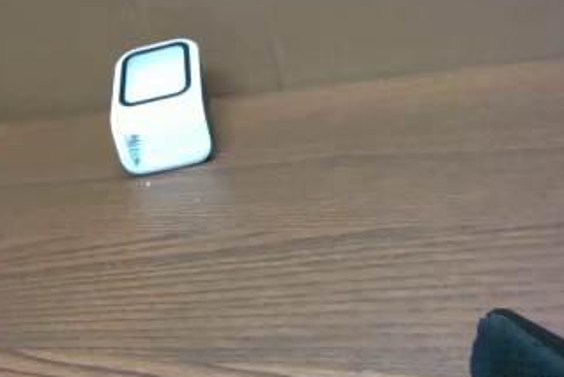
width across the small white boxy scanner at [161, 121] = 3.6 in
